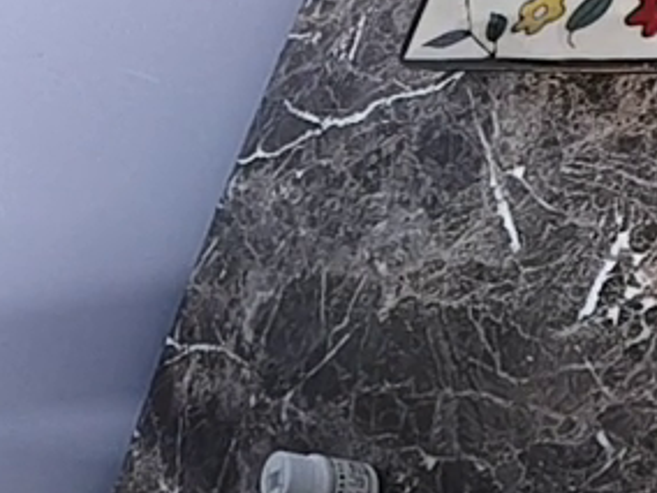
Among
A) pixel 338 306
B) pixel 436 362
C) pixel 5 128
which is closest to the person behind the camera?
pixel 436 362

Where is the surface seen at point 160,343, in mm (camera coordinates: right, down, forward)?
(-152, 86, 702)

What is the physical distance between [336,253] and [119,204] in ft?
0.907

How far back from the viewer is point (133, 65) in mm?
667

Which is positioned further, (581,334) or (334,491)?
(334,491)

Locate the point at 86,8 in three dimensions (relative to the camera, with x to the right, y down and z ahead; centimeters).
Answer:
(-20.6, -20.8, 64.4)

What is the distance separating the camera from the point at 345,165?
50.5cm

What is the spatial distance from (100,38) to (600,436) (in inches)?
21.33

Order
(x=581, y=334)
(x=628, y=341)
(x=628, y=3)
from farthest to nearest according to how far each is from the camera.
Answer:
(x=628, y=3) > (x=581, y=334) > (x=628, y=341)

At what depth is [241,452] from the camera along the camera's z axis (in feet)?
1.583

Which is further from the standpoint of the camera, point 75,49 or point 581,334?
point 75,49

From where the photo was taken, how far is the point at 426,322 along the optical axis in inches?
14.95

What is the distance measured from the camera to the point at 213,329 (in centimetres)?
58.2

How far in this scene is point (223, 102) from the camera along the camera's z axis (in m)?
0.708

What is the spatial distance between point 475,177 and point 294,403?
16.8 cm

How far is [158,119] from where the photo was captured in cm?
68.1

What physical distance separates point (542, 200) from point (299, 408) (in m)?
0.188

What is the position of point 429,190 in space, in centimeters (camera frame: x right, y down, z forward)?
(5.3, -3.0, 41.9)

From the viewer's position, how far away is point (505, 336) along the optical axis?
33.1 centimetres

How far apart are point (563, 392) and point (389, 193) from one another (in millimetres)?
185

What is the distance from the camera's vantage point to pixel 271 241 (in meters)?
0.554

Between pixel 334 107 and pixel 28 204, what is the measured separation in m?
0.276

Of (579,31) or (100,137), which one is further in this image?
(100,137)
